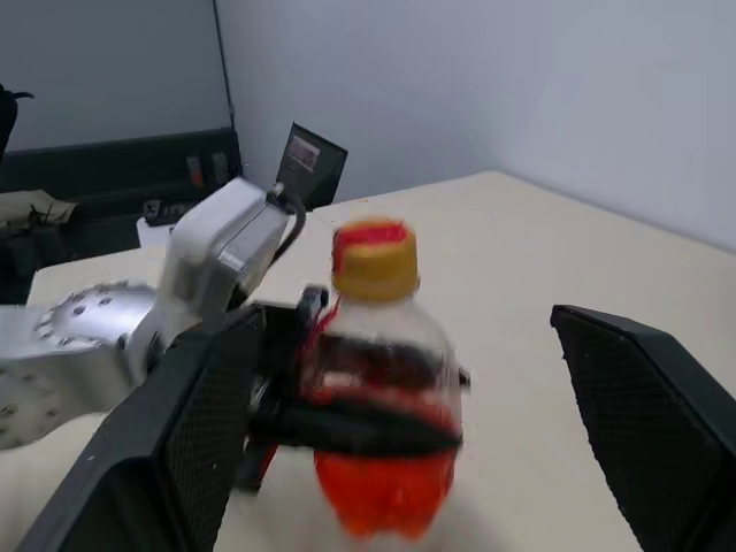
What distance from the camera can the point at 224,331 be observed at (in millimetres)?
81

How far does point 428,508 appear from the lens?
194 millimetres

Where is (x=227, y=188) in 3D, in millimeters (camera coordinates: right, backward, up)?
(-56, -179, 37)

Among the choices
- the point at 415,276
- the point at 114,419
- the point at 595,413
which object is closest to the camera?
the point at 114,419

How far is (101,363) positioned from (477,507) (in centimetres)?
23.3

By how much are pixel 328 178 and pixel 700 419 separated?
0.881 meters

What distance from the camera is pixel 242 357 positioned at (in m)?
0.088

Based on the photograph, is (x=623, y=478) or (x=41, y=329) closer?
(x=623, y=478)

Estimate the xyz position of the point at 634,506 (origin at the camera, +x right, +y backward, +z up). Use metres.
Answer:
(0.044, -0.073, -0.037)

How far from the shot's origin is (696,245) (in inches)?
24.09

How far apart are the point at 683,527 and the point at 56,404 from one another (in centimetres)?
24.2

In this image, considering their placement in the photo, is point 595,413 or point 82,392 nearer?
point 595,413

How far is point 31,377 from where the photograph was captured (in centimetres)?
19.9

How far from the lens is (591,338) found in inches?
3.41

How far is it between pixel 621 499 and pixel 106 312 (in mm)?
213

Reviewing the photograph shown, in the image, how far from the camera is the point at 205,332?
0.259 feet

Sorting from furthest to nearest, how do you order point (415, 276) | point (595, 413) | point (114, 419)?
point (415, 276)
point (595, 413)
point (114, 419)

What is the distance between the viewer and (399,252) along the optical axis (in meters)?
0.150

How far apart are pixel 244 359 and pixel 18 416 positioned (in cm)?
18.4

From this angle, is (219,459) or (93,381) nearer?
(219,459)

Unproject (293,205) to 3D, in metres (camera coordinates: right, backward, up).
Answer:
(-0.031, -0.190, 0.032)

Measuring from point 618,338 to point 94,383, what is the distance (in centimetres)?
21.6

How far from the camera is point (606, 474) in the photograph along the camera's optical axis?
8.1 centimetres
